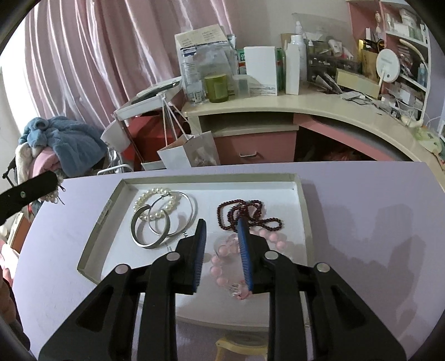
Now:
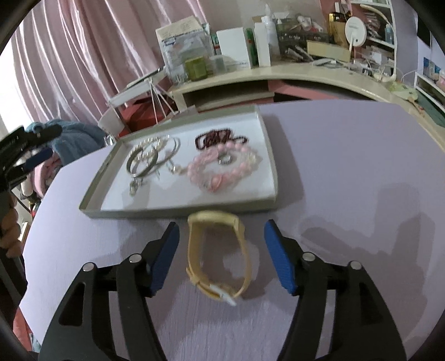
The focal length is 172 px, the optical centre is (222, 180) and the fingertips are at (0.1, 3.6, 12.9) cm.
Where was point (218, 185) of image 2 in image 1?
[248, 294]
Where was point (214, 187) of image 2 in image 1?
[243, 295]
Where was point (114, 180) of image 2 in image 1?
[116, 236]
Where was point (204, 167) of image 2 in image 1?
[230, 261]
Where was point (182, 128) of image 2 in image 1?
[201, 185]
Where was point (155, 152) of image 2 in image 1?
[166, 215]
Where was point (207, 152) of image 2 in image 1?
[234, 240]
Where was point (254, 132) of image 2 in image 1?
[291, 209]
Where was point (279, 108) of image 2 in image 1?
[315, 168]
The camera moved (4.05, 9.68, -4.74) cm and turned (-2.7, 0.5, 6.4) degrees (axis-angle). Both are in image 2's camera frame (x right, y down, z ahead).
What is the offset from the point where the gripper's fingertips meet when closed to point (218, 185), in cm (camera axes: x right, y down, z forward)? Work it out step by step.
Same point in image 1: (248, 294)
Lens distortion: too large to triangulate
Estimated depth ≈ 19.5 cm
Right of the camera = (x - centre x) · depth / focal length = (218 - 222) · 19.5 / 172 = -0.5 cm
Down from the camera = (y - centre y) · depth / focal length = (185 - 180) · 19.5 / 172 = 0.6 cm
Offset = (right, down, depth) - fingertips = (-0.5, 0.6, 19.5) - (0.1, 3.6, 12.9) = (-0.6, -3.0, 6.6) cm
Would the fingertips close on that exact spot? no
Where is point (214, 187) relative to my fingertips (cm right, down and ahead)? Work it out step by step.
Same point in image 1: (243, 295)
Lens distortion: too large to triangulate
Estimated depth ≈ 19.7 cm
Right of the camera = (x - centre x) · depth / focal length = (214 - 222) · 19.7 / 172 = -0.9 cm
Down from the camera = (y - centre y) · depth / focal length = (187 - 180) · 19.7 / 172 = 0.8 cm
Offset = (right, down, depth) - fingertips = (-0.9, 0.8, 19.7) - (0.1, 3.6, 12.9) = (-1.0, -2.8, 6.8) cm
Would the fingertips close on that exact spot? no
